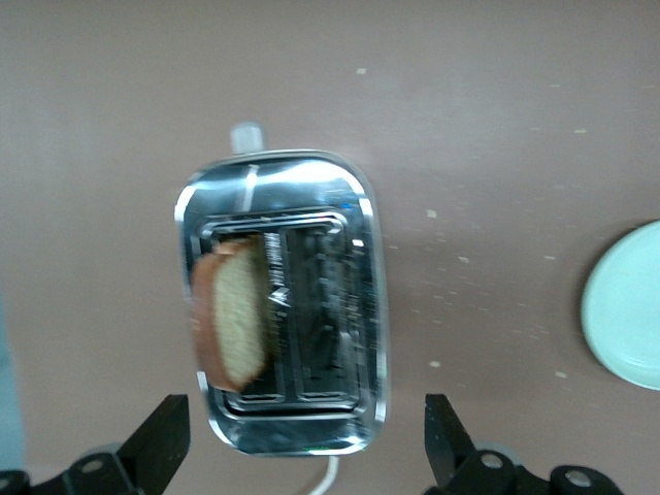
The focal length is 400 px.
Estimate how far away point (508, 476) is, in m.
0.098
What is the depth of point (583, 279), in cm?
45.8
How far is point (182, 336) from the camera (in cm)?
51.7
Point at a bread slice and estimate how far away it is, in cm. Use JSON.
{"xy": [230, 319], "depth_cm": 28.0}
